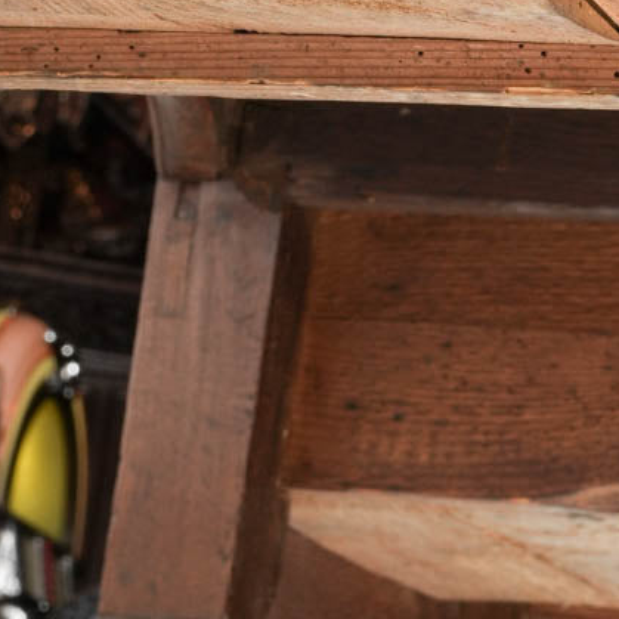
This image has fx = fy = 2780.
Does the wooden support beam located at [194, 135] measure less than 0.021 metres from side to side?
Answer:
Nope.
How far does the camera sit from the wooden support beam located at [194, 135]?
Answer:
1.26 metres.
